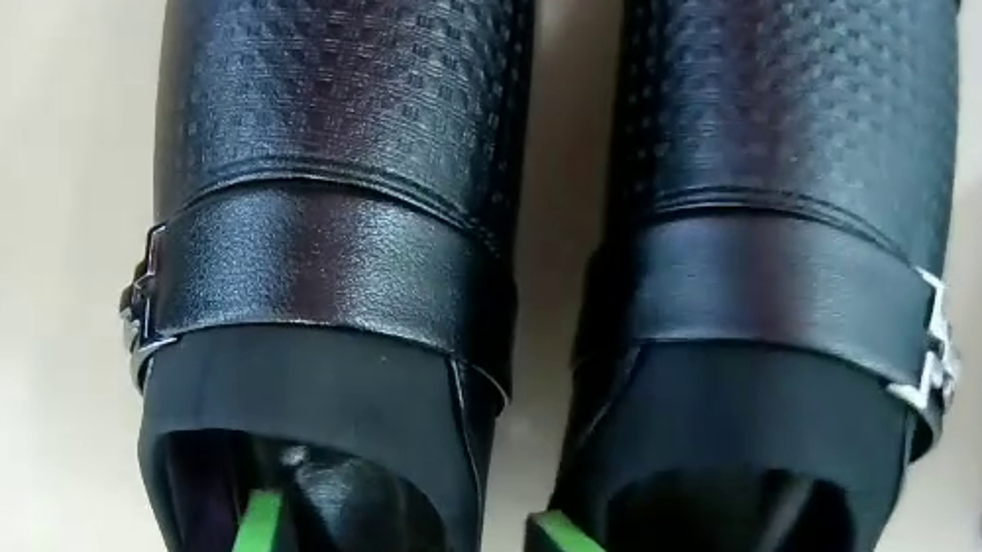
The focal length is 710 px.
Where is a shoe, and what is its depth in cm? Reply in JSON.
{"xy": [319, 303], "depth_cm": 10.9}
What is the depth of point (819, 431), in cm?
11.0
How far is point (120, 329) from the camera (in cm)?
21.3
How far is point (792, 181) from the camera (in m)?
0.12
